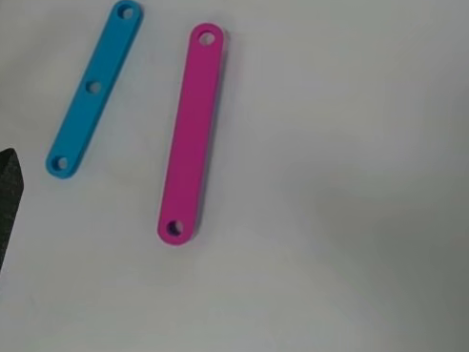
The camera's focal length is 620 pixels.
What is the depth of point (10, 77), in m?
0.396
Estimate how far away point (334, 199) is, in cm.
34.9
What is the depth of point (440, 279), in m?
0.331
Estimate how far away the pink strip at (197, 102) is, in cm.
37.1
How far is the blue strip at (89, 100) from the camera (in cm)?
38.9
